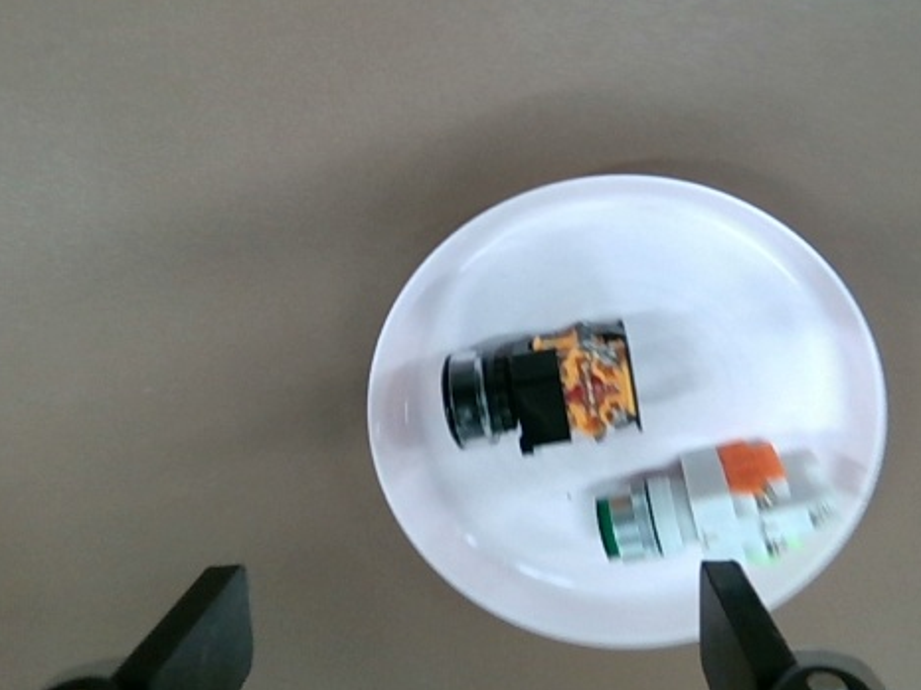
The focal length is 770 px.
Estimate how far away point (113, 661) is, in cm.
34.7
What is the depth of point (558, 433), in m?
0.264
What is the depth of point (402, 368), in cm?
28.5
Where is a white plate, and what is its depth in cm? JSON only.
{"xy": [750, 339], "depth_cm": 27.6}
